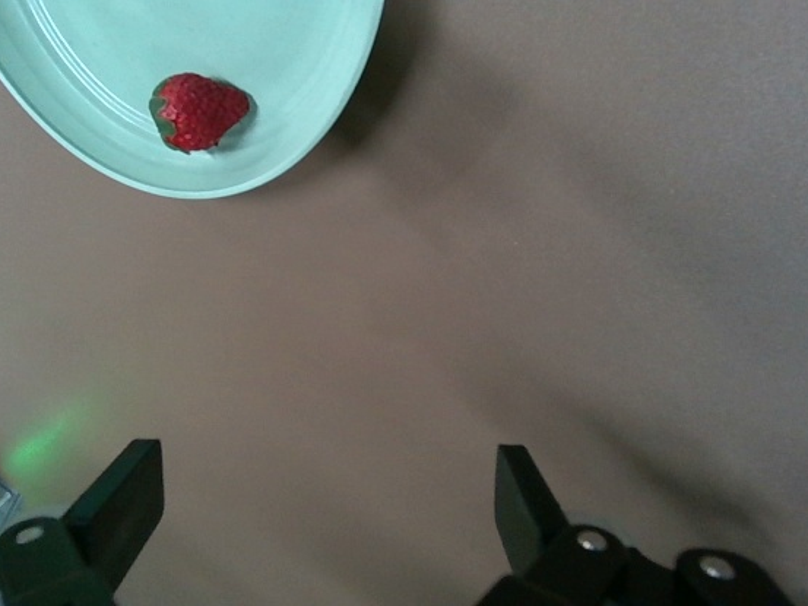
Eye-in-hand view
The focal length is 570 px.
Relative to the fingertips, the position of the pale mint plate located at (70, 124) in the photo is higher.
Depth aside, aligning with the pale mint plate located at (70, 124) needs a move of 12.3 cm to the left and 11.6 cm up.
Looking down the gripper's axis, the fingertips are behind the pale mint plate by 10.0 cm.
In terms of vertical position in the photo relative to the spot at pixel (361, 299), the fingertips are further down.
